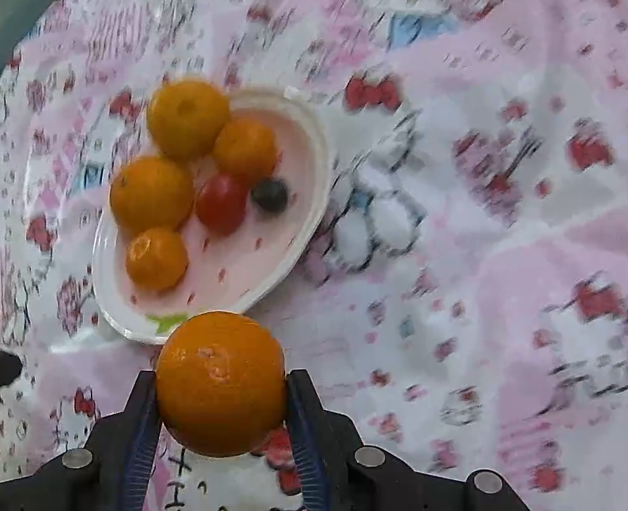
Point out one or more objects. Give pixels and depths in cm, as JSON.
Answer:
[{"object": "pink cartoon-print cloth", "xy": [534, 238], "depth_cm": 18.4}, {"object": "round orange mandarin", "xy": [218, 383], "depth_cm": 9.8}, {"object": "white oval plate", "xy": [308, 231], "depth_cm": 20.4}, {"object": "dark berry", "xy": [270, 195], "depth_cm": 24.3}, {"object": "red tomato", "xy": [222, 203], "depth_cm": 24.8}]

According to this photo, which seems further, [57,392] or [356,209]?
[57,392]

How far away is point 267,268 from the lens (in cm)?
23.2

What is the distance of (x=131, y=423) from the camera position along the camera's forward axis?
8.4 centimetres

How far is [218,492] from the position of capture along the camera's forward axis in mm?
188

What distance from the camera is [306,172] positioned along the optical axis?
24.7 cm

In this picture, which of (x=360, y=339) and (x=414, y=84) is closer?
(x=360, y=339)

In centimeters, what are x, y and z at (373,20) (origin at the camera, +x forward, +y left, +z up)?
(26.8, -5.4, 17.6)

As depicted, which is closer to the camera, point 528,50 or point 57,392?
point 528,50

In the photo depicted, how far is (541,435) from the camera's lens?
0.136m

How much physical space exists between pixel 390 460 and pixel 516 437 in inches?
3.73

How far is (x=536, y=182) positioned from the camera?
0.191m

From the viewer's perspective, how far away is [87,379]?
258 mm

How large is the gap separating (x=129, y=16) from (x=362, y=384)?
1.779 feet

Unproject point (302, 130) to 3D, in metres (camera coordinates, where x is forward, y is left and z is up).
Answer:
(0.252, 0.005, 0.080)

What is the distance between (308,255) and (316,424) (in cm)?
13.8

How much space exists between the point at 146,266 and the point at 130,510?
7.79 inches

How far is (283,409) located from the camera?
10.9 cm
